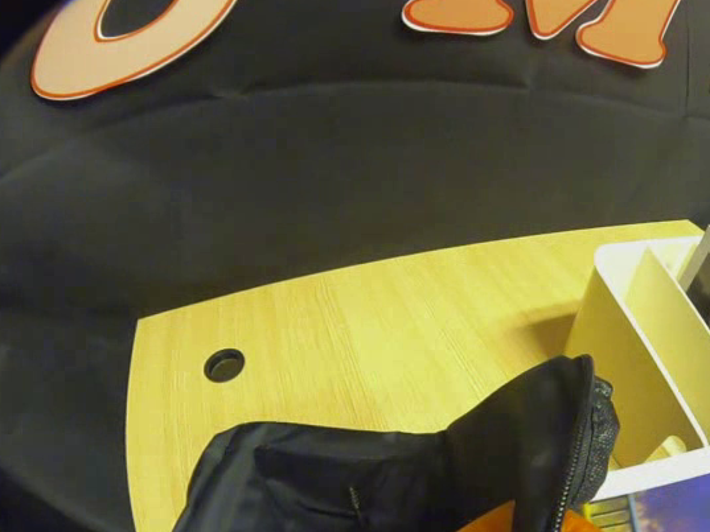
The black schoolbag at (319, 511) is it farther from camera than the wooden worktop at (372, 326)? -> No
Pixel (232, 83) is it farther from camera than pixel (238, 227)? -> No
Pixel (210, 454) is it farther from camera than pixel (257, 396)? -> No
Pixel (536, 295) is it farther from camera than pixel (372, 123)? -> Yes
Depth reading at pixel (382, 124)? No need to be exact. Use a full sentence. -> Pixel (382, 124) has a depth from the camera of 0.52 m.
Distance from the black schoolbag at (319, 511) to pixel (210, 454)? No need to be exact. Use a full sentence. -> distance from pixel (210, 454) to the black schoolbag at (319, 511) is roughly 0.12 m
